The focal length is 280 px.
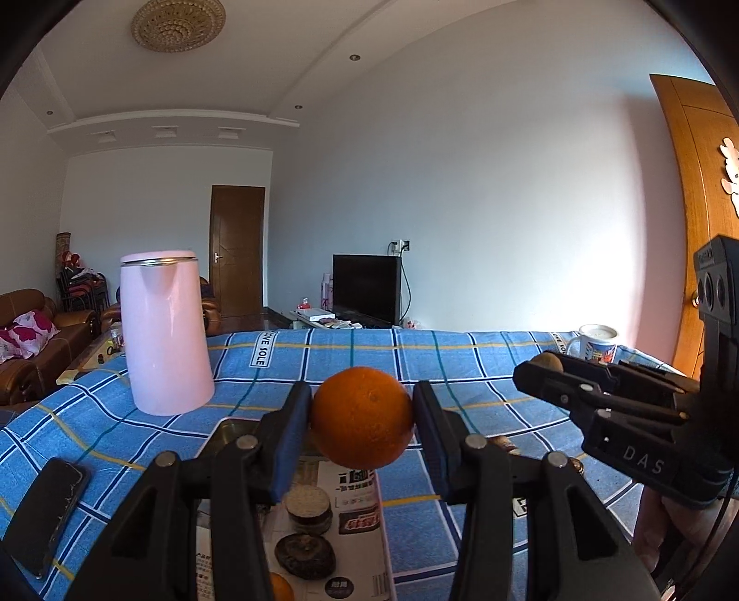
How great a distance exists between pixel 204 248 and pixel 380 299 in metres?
3.183

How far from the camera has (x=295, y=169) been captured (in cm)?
322.5

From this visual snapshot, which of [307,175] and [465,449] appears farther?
[307,175]

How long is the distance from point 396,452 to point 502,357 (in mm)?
467

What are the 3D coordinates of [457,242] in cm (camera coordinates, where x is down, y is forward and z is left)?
(-42.2, 152.3, -54.7)

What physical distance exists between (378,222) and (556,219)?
1326mm

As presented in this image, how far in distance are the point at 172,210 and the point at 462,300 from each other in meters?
3.988

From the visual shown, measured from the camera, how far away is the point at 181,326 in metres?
0.311

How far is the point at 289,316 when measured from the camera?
12.168 feet

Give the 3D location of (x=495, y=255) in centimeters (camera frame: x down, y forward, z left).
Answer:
(-31.8, 133.6, -69.7)

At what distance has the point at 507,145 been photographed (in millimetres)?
1131

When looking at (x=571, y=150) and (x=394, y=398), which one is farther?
(x=571, y=150)

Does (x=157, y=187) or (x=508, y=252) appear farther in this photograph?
(x=157, y=187)

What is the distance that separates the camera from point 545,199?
1.049 meters

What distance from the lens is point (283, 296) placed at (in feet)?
12.524

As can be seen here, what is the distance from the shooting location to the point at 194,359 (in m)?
0.335

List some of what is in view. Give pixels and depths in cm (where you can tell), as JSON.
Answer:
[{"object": "open box", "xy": [360, 551], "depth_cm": 15.2}, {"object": "black phone", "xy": [44, 508]}, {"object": "pink kettle", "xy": [164, 333], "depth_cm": 29.3}]

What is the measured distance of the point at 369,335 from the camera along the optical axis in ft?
1.688
